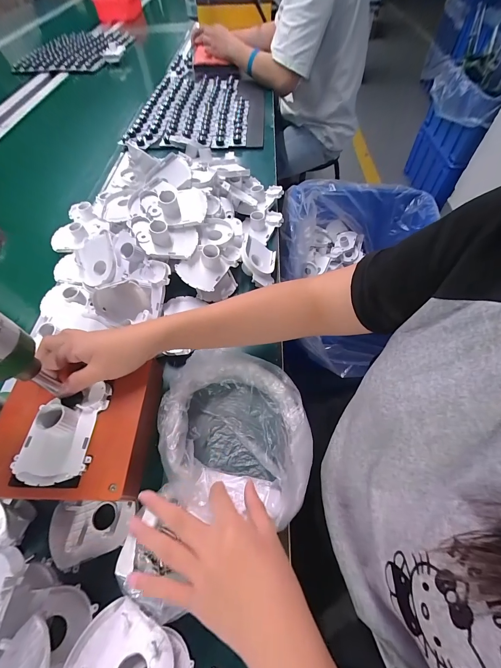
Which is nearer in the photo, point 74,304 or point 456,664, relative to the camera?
point 456,664

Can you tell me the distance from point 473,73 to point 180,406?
1.660 m

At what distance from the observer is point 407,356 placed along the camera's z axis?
0.252 m

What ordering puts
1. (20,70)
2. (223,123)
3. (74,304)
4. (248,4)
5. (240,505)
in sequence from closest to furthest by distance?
(240,505) → (74,304) → (223,123) → (248,4) → (20,70)

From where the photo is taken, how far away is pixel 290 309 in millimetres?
343

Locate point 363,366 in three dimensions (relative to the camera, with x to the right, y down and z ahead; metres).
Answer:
(0.257, 0.074, 0.641)

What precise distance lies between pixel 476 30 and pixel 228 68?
0.989m

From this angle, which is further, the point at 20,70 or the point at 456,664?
the point at 20,70

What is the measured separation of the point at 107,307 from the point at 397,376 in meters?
0.380

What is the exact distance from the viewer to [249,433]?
346 millimetres

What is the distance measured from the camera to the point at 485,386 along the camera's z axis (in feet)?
0.638

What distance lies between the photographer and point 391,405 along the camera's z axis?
25.2 centimetres

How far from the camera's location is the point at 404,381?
0.247 metres

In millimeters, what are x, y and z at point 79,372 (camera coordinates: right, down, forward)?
(-175, 40, 288)

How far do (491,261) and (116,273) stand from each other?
0.436 metres

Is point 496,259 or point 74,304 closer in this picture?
point 496,259

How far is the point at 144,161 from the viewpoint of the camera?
1.774ft

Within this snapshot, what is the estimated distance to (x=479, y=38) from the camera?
3.626ft

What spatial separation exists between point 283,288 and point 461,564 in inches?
11.05

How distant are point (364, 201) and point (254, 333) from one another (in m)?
0.722

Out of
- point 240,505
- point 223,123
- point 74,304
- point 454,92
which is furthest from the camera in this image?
point 454,92

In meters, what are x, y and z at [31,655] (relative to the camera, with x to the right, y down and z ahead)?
(-0.167, 0.245, 0.215)

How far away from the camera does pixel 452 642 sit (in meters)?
0.174
